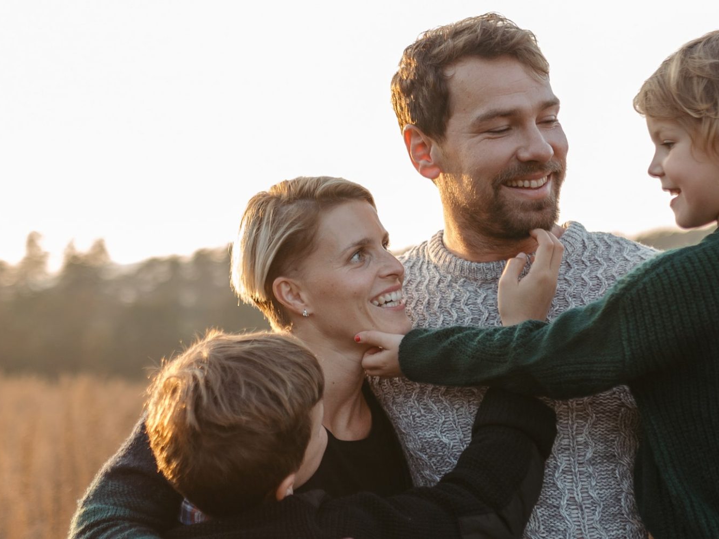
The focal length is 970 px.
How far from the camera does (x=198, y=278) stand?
71.2 feet

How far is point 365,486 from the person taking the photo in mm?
2472

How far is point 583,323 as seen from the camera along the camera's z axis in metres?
2.16

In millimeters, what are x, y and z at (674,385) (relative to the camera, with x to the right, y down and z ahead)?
(674, 249, 2152)

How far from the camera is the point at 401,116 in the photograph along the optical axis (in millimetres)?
3282

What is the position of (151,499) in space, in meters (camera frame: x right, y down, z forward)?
(-0.48, 0.53, 2.20)

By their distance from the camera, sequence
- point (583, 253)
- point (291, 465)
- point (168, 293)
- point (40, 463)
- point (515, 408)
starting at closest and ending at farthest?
point (291, 465) → point (515, 408) → point (583, 253) → point (40, 463) → point (168, 293)

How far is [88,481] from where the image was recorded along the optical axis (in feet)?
17.5

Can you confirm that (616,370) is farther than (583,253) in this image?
No

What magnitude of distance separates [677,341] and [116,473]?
4.24 feet

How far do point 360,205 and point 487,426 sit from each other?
75 cm

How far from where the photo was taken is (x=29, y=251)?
59.3 ft

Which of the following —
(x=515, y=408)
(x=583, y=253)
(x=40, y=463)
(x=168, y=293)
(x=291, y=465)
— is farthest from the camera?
(x=168, y=293)

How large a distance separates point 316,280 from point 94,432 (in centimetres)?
400

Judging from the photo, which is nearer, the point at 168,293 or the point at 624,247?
the point at 624,247

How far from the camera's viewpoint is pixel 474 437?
2293 millimetres

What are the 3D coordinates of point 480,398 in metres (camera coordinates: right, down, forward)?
(0.32, 0.34, 2.58)

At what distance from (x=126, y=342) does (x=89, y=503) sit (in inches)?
766

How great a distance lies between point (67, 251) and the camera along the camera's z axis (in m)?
19.7

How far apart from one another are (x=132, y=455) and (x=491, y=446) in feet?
2.78

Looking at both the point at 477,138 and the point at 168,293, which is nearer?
the point at 477,138

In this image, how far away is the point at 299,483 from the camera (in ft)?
7.25

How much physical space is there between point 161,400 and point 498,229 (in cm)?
121
